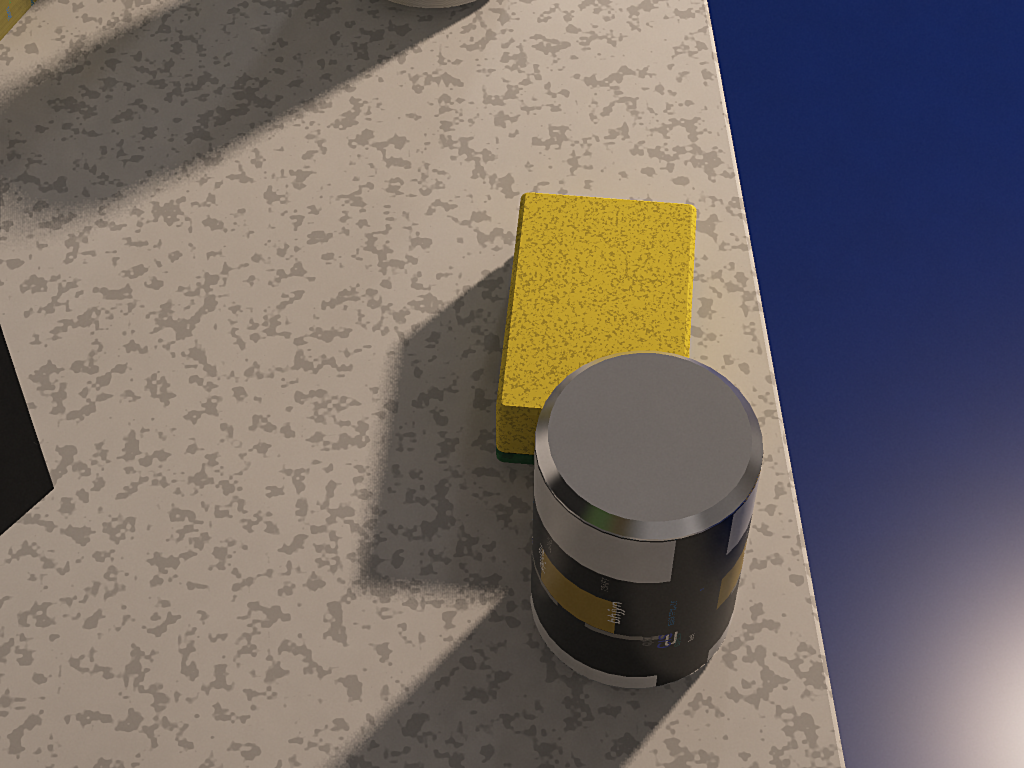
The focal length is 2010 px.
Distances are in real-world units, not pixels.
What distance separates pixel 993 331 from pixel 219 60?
120.8 cm

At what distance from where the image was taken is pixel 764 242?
79.08 inches

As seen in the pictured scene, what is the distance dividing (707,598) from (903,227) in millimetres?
1405

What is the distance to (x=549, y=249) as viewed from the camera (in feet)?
2.59

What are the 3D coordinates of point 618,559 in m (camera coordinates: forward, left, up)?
(0.643, -0.034, -0.056)

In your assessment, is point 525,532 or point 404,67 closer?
point 525,532

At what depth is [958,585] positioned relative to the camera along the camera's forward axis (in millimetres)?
1780

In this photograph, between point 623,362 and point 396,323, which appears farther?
point 396,323

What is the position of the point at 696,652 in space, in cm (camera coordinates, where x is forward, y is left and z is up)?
(70.4, -6.5, -9.4)

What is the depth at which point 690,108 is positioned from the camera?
0.88 metres

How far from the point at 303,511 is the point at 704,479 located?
0.19 m

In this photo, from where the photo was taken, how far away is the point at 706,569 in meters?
0.66

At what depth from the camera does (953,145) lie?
2.09m

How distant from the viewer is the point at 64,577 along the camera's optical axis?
29.27 inches

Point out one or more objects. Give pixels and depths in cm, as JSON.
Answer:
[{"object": "sponge", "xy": [588, 297], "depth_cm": 77.6}]

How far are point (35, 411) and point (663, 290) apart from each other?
0.819ft

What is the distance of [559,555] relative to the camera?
0.67 m

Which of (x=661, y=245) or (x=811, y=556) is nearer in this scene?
(x=661, y=245)
